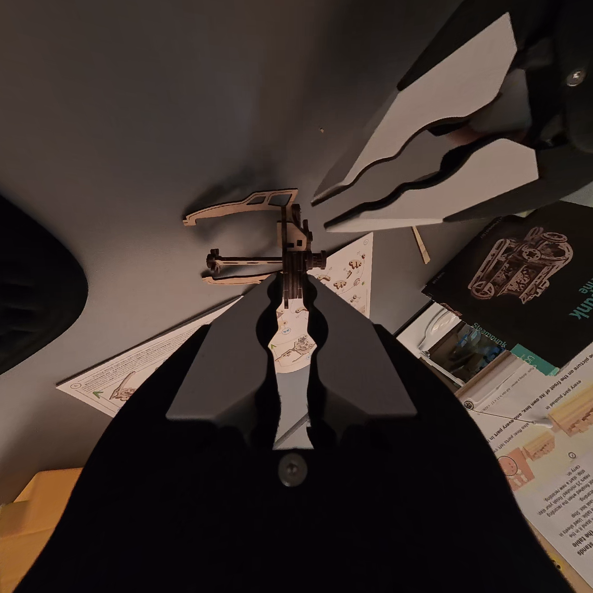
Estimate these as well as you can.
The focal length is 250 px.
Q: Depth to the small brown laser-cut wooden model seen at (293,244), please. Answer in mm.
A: 152 millimetres.
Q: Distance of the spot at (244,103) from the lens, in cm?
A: 14.7 centimetres.
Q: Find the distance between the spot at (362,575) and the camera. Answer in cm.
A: 3.8 centimetres.
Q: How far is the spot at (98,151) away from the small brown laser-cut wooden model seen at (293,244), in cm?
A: 11.2 centimetres.
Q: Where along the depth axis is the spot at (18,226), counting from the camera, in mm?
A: 122 millimetres.
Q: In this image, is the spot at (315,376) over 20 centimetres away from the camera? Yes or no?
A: No.
